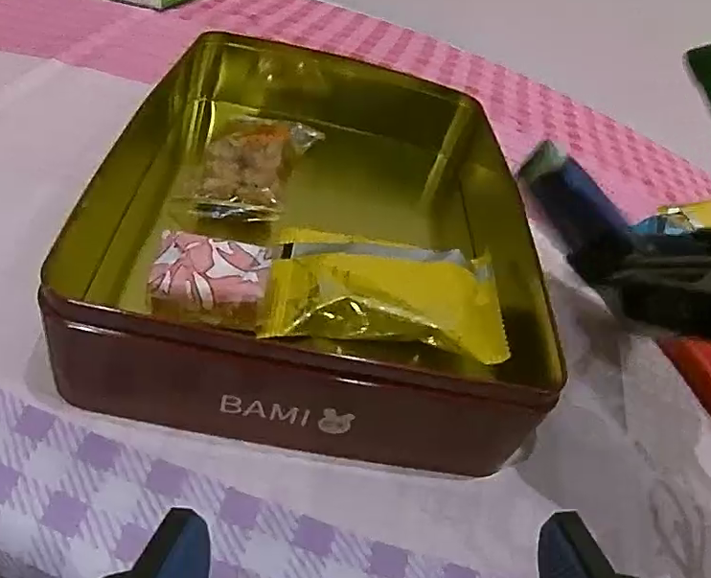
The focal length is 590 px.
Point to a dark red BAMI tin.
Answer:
[287, 411]

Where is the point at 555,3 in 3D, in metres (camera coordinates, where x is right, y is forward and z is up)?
(0.203, 0.539, 0.303)

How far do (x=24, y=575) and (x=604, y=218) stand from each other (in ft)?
0.883

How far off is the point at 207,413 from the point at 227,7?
1.498 feet

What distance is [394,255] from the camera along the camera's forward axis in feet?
0.855

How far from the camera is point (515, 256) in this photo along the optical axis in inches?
9.96

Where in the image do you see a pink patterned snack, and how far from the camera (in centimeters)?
(206,269), 21.6 centimeters

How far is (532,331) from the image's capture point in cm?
21.9

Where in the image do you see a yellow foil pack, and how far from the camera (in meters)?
[383, 311], 0.229 meters

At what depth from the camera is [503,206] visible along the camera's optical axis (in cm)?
27.9

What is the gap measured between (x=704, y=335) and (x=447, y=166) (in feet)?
0.743

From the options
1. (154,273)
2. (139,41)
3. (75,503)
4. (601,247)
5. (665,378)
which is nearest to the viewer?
(75,503)

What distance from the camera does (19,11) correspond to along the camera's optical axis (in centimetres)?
41.8

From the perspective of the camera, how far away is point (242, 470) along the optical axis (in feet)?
0.619

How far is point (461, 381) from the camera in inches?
6.99

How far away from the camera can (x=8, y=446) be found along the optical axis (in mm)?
167

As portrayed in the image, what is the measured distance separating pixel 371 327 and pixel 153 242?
4.19 inches

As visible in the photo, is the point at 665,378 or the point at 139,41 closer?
the point at 665,378

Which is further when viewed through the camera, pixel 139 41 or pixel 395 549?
pixel 139 41

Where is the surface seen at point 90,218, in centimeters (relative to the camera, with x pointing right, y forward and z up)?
(-9.4, 19.5, 2.7)

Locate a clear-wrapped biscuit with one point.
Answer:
(244, 167)
